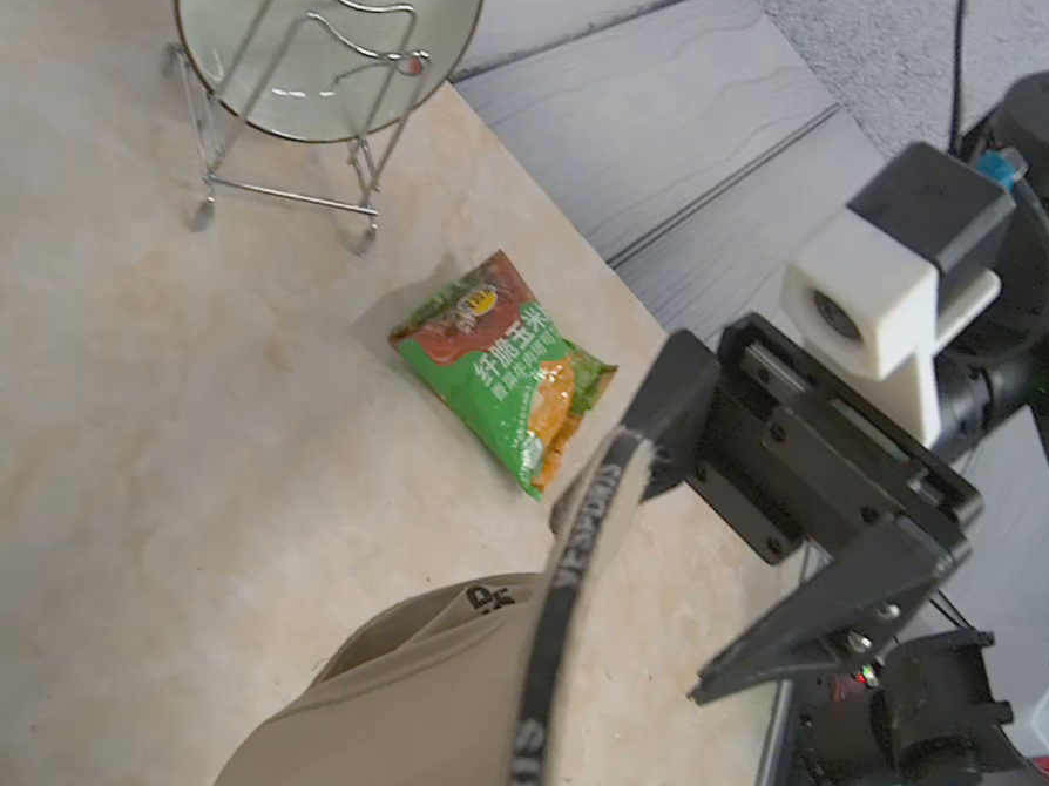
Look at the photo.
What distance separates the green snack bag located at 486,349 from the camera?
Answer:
About 19.9 inches
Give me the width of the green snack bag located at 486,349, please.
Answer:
About 3.5 inches
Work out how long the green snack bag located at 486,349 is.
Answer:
About 5.0 inches
